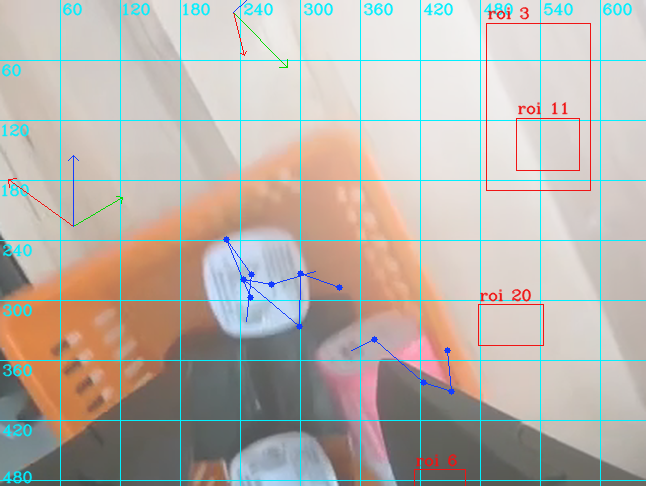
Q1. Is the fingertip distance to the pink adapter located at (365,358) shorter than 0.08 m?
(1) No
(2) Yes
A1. (2) Yes

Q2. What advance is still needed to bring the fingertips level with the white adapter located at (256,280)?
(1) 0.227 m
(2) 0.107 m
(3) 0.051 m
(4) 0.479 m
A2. (3) 0.051 m

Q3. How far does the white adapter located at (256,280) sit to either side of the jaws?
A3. 0.009 m left

